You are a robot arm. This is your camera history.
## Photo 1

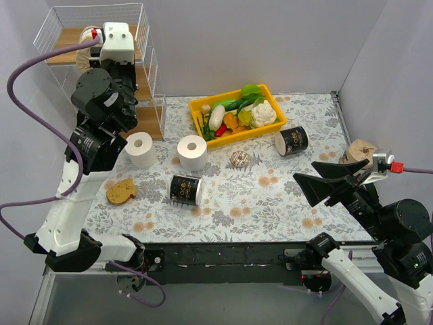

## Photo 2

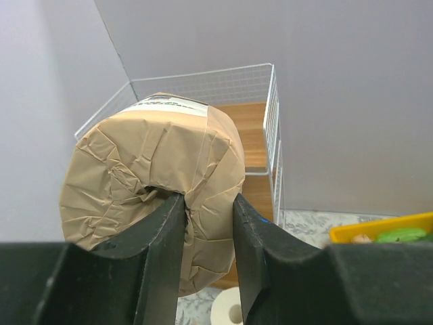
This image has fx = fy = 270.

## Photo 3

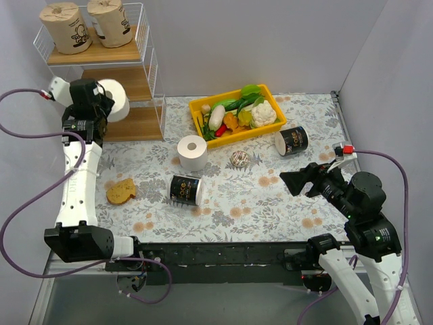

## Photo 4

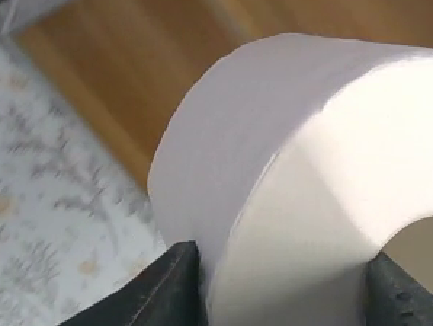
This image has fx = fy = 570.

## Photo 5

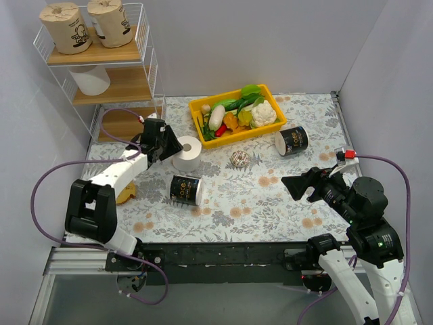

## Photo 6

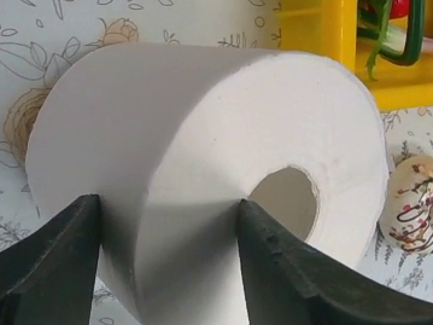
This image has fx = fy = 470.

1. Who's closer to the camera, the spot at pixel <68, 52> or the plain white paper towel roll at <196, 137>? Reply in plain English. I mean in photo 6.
It's the plain white paper towel roll at <196, 137>.
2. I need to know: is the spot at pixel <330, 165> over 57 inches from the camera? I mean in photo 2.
No.
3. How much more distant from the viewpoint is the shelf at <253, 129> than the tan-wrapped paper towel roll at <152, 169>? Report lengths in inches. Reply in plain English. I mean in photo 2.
by 12.2 inches
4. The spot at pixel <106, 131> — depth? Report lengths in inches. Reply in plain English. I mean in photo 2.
The depth is 5.0 inches.
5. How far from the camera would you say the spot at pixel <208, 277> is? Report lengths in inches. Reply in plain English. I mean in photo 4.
The spot at pixel <208, 277> sits about 5.0 inches away.
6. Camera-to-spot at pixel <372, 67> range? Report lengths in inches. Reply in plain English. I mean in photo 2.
20.0 inches or so.
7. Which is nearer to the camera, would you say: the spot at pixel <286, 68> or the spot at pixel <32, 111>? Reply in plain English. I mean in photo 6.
It's the spot at pixel <286, 68>.
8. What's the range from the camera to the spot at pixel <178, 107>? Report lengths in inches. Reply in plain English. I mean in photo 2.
Roughly 5.6 inches from the viewpoint.
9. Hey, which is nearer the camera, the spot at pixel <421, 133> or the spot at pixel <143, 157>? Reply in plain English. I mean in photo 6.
The spot at pixel <143, 157>.
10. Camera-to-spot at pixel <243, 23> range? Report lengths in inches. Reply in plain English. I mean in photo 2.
Roughly 20.4 inches.
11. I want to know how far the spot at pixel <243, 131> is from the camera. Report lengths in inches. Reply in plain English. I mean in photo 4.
It's roughly 5.4 inches from the lens.
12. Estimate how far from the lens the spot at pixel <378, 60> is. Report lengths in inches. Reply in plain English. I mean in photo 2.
19.6 inches or so.
